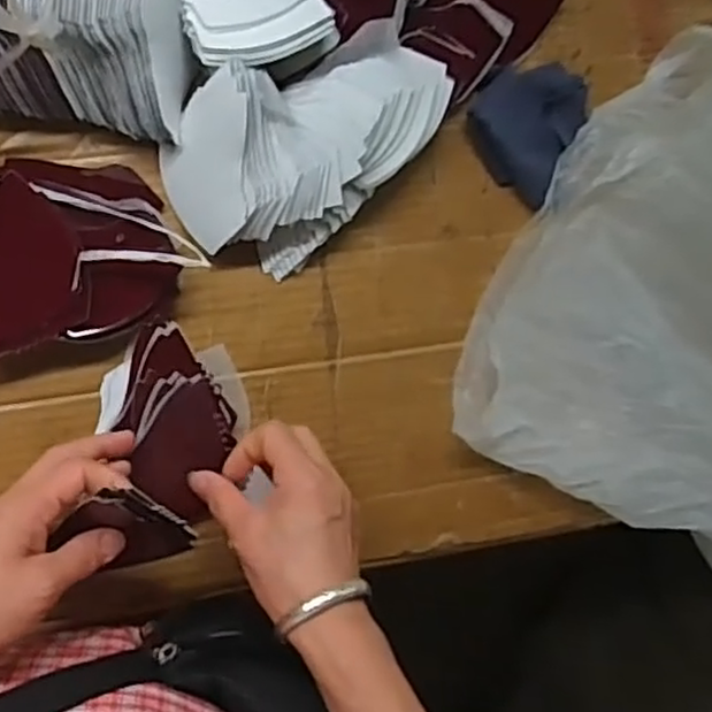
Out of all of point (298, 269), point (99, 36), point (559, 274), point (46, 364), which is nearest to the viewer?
point (99, 36)

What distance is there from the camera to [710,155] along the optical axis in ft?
1.776

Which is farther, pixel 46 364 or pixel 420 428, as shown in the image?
pixel 420 428

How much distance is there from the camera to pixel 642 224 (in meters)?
0.573

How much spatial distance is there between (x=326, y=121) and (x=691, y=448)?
0.328 metres

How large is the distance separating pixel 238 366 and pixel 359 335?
86 millimetres

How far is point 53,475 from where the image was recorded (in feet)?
1.287

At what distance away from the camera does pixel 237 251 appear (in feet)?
1.652

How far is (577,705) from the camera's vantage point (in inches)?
52.26

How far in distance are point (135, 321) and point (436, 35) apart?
0.273m

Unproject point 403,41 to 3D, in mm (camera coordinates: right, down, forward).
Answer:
(27, -203, 511)

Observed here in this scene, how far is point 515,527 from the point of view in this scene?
0.577 metres

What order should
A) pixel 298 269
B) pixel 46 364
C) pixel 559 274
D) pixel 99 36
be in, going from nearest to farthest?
pixel 99 36
pixel 46 364
pixel 298 269
pixel 559 274

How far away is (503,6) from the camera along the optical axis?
55.2 cm

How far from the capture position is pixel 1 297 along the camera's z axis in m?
0.425

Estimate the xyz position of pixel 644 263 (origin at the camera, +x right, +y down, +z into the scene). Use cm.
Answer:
(18.6, -6.4, 57.7)

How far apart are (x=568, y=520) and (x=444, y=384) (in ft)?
0.413

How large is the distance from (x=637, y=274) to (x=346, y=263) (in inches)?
7.75

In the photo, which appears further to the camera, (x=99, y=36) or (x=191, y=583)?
(x=191, y=583)

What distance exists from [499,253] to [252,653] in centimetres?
31.3

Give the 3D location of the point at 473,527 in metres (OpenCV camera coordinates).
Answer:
(0.073, 0.115, 0.570)

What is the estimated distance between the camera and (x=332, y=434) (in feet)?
1.745

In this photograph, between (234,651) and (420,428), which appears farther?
(420,428)
